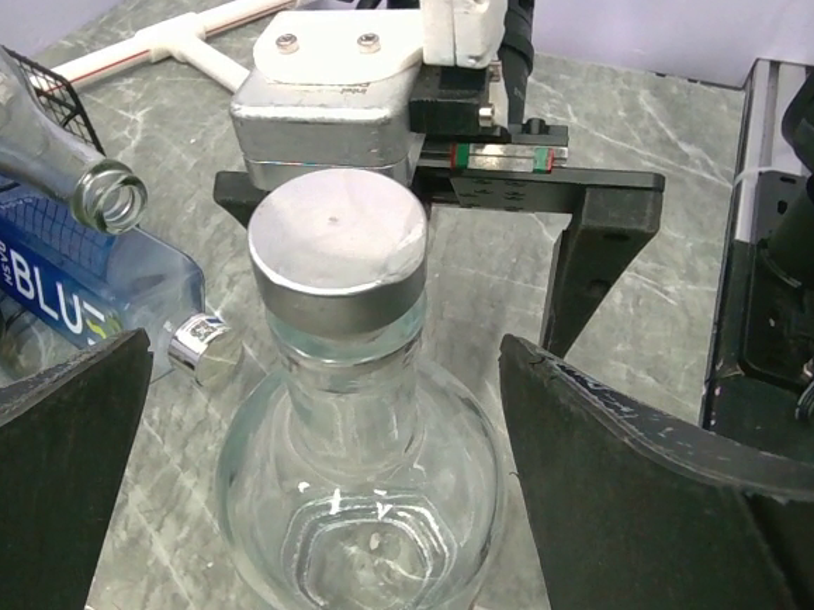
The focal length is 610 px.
1. In the picture, would the silver cap at [338, 224] be moved right or left to get to the blue bottle at [97, 283]?
left
2. With the camera as the reference point, is the silver cap at [338, 224] farther or closer than the blue bottle at [97, 283]?
closer
3. Is the silver cap at [338, 224] narrow enough to fit between fingers with a 5.1cm opening? Return a boolean.
True
